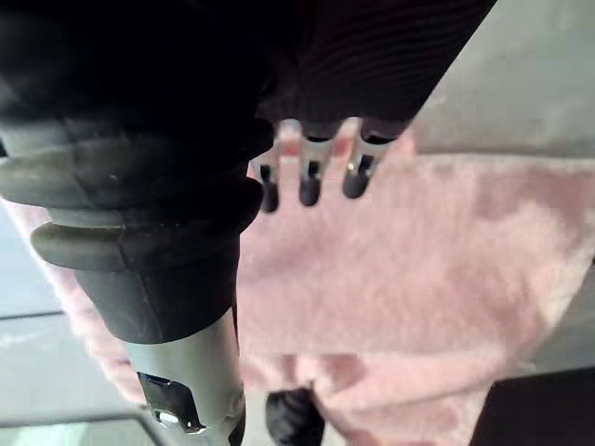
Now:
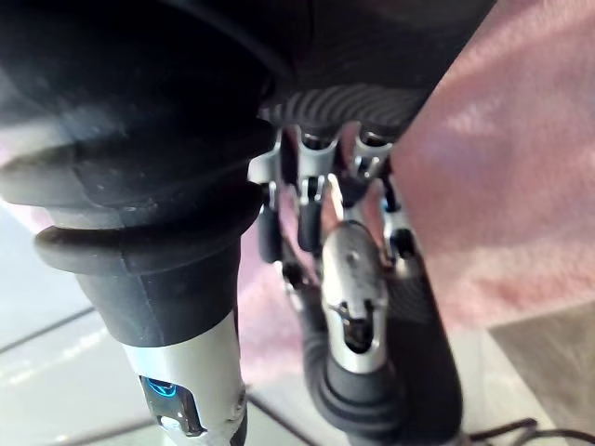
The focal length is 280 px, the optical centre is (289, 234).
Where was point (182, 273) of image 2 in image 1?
on the gripper
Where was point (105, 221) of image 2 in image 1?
on the gripper
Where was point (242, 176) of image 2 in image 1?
on the gripper
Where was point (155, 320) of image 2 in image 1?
on the gripper
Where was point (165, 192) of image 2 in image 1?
on the gripper
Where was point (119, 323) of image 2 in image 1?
on the gripper
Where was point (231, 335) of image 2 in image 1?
on the gripper
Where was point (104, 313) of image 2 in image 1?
on the gripper
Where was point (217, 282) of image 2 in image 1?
on the gripper
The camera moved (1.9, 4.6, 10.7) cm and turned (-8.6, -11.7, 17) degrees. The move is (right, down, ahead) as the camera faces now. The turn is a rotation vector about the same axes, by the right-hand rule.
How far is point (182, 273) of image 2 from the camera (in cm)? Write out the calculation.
In image 1: it moves with the camera, so can't triangulate
Depth ≈ 6.4 cm
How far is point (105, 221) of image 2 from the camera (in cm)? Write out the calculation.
In image 1: it moves with the camera, so can't triangulate
Depth ≈ 5.2 cm
